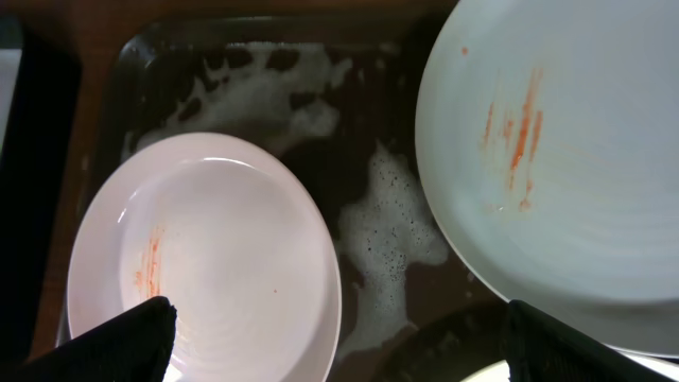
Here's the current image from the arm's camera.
Holding the plate seen at 204,233 in place, does the gripper have to shift left to align with it horizontally?
yes
If you had to move the foamy tray seen at 295,83 by hand to line it up with the gripper, which sideways direction in the image would you move it?
right
On screen, is the foamy tray seen at 295,83 positioned down or up compared with the plate seen at 204,233?
up
